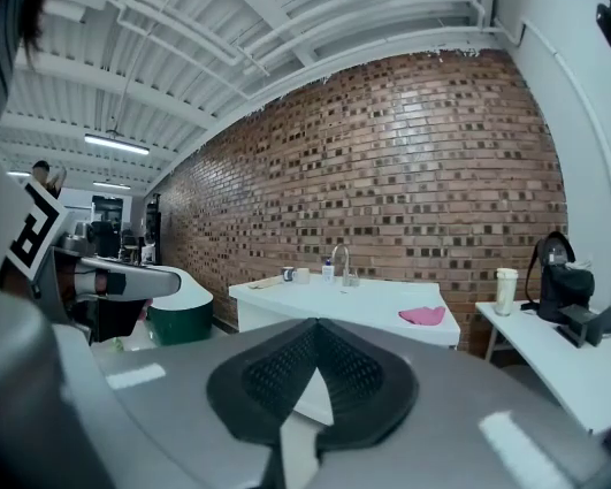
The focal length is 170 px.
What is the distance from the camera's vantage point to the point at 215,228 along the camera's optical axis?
74.71 inches

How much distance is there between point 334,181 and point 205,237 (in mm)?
1752

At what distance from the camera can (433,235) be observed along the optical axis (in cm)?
80.8

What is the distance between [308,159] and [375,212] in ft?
2.135

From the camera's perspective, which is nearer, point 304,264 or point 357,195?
point 357,195

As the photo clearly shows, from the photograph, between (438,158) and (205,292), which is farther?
(205,292)

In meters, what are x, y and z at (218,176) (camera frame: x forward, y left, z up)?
(1.905, 1.068, 0.802)

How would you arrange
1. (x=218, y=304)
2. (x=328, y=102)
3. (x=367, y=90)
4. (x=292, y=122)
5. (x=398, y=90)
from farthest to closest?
(x=218, y=304) > (x=292, y=122) > (x=328, y=102) > (x=367, y=90) > (x=398, y=90)

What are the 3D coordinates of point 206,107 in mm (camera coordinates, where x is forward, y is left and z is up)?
(1923, 1480, 1941)

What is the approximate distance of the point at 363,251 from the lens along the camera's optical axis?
1.028 meters

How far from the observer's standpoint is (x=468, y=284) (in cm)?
70.4

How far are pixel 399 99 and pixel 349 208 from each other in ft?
2.783

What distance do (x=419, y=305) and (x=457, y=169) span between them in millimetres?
771

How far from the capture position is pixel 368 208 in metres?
1.001

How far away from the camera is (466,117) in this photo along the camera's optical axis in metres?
0.630

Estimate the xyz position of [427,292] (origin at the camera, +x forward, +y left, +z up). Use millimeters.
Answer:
(761, -621, -260)

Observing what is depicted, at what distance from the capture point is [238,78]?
4.853 ft

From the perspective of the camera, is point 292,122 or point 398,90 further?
point 292,122

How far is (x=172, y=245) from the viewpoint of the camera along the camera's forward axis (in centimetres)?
277.4

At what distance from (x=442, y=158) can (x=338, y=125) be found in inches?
29.18

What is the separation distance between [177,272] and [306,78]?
261.3 cm

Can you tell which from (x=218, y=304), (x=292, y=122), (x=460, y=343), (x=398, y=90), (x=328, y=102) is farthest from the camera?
(x=218, y=304)

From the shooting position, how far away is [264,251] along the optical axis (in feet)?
4.838
